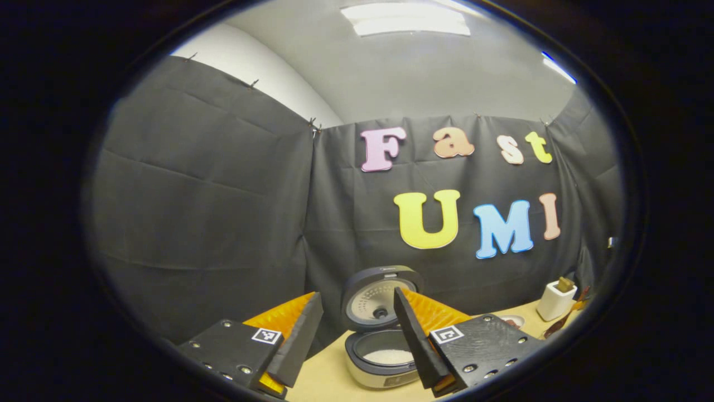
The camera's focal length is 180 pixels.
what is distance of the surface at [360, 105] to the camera Around 263.0 cm
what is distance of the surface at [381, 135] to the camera Around 118.0 cm
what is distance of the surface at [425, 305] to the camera Around 11.2 cm
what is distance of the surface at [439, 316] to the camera Around 9.1 cm
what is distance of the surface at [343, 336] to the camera Around 58.1 cm
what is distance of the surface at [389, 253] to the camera Around 89.7 cm
